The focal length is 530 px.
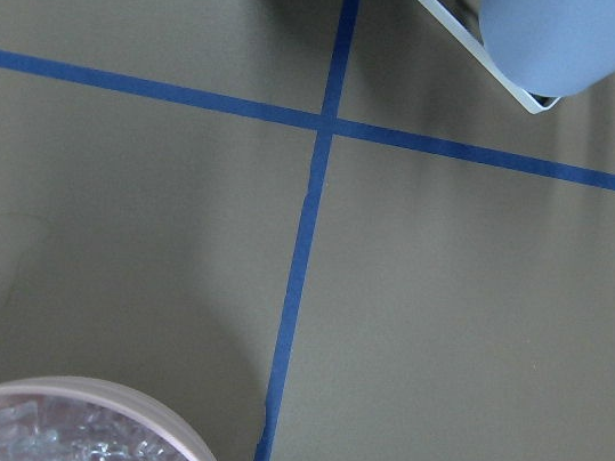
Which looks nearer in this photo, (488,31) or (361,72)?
(488,31)

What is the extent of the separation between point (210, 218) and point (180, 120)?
0.063 m

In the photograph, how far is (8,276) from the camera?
32.0cm

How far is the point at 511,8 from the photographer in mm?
253

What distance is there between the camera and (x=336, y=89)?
1.078ft

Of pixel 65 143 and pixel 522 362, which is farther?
pixel 522 362

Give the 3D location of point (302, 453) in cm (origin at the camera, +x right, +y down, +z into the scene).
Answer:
(-0.3, 14.4, 34.0)

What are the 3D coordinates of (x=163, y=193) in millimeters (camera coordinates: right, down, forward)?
(-89, -23, 325)

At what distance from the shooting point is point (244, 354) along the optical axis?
0.334 m

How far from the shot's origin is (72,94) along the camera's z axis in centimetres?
31.7

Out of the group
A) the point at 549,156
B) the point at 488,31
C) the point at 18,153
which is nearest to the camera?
the point at 488,31

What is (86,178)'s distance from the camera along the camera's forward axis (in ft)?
1.052

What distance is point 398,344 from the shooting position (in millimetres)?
341

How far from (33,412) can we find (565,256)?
1.098 ft

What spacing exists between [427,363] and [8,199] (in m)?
0.281

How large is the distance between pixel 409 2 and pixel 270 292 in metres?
0.200

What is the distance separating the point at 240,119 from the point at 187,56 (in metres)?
0.049

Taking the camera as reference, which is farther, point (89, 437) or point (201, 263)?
point (201, 263)

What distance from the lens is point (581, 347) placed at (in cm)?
35.0

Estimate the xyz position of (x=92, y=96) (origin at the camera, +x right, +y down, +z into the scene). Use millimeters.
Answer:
(-130, -81, 318)

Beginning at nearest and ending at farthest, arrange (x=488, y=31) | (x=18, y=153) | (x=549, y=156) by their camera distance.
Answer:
(x=488, y=31)
(x=18, y=153)
(x=549, y=156)

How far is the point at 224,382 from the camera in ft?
1.095

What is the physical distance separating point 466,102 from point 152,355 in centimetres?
25.4
